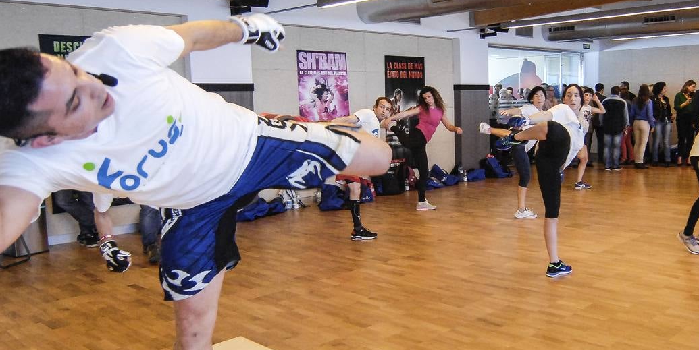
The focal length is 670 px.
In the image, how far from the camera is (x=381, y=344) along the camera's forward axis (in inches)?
157

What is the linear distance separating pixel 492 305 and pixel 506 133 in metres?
1.51

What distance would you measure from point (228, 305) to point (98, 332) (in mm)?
883

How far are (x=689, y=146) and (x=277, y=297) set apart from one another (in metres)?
11.1

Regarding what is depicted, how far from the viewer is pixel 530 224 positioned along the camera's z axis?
7.55 meters

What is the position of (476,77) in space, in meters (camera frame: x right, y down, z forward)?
(2.53, -1.92, 13.11)

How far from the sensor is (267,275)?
5.92 metres

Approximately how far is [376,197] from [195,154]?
8504mm

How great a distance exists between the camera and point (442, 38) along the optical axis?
1248 centimetres

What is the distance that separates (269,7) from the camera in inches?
389

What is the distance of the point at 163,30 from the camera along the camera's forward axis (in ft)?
6.97

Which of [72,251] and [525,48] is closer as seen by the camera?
[72,251]

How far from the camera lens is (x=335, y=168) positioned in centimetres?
244

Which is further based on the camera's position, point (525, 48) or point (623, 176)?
point (525, 48)

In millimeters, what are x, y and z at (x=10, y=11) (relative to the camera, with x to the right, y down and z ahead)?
(-3610, -1739, 7862)

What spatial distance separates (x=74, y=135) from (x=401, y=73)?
10164 mm

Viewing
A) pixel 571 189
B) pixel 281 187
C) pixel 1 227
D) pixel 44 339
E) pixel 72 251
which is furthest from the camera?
pixel 571 189

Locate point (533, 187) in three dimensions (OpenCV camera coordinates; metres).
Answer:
(3.08, 0.21, 10.84)

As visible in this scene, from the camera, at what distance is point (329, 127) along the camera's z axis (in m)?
2.51

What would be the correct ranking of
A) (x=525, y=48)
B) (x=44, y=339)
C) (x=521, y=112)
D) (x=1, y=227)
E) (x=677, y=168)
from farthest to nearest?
1. (x=525, y=48)
2. (x=677, y=168)
3. (x=521, y=112)
4. (x=44, y=339)
5. (x=1, y=227)

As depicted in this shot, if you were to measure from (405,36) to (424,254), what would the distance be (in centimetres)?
637

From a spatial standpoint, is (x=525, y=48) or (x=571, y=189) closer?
(x=571, y=189)

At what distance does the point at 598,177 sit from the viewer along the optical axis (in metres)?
11.9
